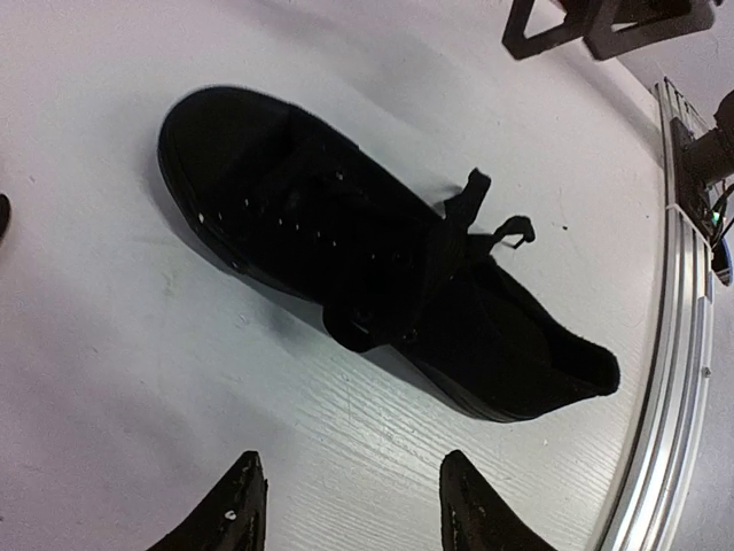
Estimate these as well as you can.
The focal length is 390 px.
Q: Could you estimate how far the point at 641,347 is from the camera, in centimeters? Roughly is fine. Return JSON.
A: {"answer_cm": 26}
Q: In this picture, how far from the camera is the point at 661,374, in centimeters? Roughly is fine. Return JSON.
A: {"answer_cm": 25}
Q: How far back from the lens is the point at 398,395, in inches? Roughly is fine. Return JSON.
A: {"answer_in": 8}
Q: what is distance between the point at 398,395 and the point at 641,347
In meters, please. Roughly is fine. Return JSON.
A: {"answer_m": 0.23}
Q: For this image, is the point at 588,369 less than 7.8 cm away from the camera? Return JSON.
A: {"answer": false}
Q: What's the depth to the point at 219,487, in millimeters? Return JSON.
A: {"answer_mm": 72}
